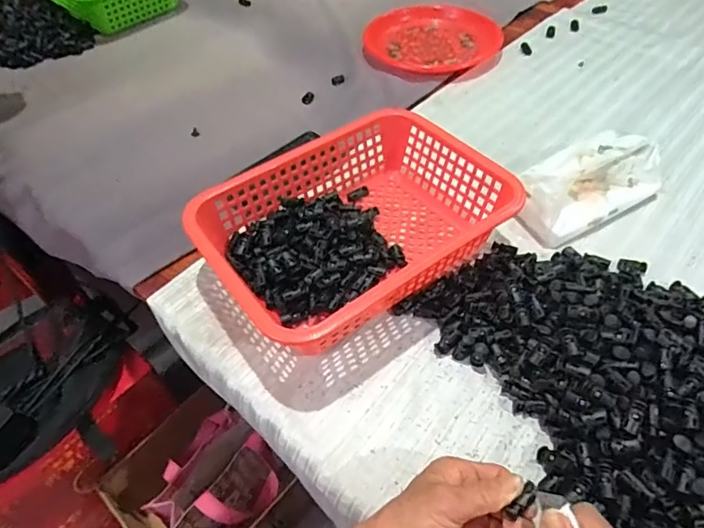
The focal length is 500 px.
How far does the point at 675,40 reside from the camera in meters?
0.81

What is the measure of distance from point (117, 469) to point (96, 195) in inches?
16.19

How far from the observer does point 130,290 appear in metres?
0.54

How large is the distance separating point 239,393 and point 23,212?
15.72 inches

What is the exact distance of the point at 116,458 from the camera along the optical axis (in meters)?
0.73

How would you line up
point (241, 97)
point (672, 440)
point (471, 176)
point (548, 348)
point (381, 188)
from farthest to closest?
point (241, 97), point (381, 188), point (471, 176), point (548, 348), point (672, 440)

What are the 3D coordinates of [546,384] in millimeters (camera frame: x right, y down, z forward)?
(163, 101, 420)

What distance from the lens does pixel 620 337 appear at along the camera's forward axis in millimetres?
425

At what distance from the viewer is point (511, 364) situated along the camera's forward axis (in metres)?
0.44

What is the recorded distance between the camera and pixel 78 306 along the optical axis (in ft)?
2.43

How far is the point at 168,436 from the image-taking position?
30.81 inches

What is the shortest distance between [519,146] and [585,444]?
1.300ft

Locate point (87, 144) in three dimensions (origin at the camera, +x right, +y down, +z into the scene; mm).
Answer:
(-354, -161, 674)

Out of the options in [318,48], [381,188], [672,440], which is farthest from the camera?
[318,48]

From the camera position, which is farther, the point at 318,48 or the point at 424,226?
the point at 318,48

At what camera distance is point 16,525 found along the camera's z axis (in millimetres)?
646

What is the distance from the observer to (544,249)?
1.775 ft

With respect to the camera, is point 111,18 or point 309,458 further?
point 111,18

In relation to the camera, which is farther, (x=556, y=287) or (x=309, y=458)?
(x=556, y=287)

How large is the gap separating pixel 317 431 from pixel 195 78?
602mm

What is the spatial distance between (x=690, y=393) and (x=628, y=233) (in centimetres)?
21.9

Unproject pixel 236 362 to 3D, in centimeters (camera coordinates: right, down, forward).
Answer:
(-10.8, 9.3, 47.2)

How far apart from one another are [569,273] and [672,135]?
0.32 m
